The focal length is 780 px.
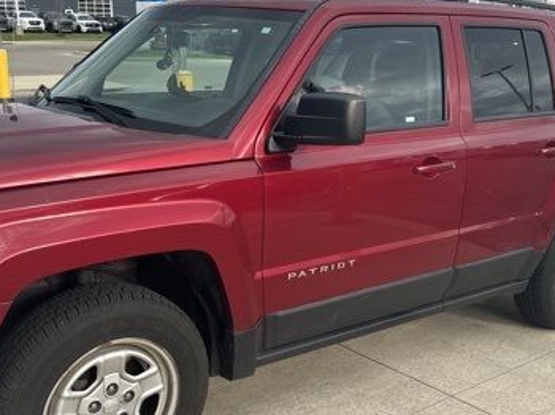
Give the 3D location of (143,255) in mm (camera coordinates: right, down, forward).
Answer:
(-477, 172, 2772)

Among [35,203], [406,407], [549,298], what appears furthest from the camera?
[549,298]

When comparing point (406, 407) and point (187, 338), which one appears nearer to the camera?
point (187, 338)

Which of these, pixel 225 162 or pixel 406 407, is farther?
pixel 406 407

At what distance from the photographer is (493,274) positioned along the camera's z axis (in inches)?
163

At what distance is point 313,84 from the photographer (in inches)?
127

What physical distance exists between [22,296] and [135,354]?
45cm

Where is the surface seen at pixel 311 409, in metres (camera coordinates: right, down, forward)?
(0.16, 0.95, 3.66)

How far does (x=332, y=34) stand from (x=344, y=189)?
0.67m

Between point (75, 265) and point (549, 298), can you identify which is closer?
point (75, 265)

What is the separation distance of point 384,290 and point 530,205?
3.69ft

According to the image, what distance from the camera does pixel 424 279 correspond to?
3.73 m

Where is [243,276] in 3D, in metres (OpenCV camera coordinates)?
(-0.13, 0.26, 2.99)

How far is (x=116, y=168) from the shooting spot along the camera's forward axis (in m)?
2.69

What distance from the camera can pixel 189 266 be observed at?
299 centimetres

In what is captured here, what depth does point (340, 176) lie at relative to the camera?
3.22 meters

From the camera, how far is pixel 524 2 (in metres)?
4.59

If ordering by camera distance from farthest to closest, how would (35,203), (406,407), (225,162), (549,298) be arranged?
1. (549,298)
2. (406,407)
3. (225,162)
4. (35,203)

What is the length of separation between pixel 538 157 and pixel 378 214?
1212 millimetres

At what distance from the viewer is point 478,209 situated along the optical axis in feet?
12.7

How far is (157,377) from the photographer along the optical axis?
2.93 metres

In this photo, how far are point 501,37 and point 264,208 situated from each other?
1.84 m

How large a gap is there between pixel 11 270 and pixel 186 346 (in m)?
0.76
